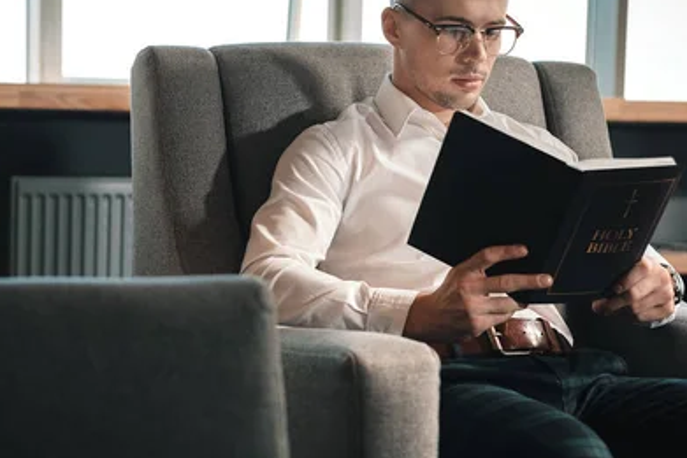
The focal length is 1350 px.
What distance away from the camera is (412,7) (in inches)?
79.2

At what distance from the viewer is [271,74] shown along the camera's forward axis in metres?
2.08

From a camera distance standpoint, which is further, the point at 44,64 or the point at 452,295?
the point at 44,64

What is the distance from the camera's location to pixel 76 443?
3.29 feet

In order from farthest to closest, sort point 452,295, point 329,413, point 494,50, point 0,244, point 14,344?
point 0,244 → point 494,50 → point 452,295 → point 329,413 → point 14,344

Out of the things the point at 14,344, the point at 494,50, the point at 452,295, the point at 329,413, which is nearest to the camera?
the point at 14,344

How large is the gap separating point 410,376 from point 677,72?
113 inches

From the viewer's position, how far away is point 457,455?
1582 mm

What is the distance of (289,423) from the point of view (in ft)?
4.61

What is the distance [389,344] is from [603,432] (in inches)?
18.9

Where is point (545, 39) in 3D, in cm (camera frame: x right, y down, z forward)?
(57, -54, 385)

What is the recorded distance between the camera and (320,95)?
6.92 ft

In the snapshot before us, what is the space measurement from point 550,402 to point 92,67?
1960 mm

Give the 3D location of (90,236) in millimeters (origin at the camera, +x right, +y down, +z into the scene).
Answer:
(-564, 16, 2999)

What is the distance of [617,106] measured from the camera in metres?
2.96

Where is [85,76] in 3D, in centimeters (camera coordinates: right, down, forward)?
(-65, -38, 338)

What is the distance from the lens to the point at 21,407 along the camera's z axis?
992mm

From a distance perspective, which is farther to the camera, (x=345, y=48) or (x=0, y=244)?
(x=0, y=244)

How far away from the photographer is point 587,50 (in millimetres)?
3872

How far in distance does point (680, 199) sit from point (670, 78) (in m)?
0.57

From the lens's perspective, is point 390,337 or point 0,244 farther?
point 0,244

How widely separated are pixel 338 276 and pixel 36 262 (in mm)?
1184

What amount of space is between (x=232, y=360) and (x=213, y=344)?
20mm
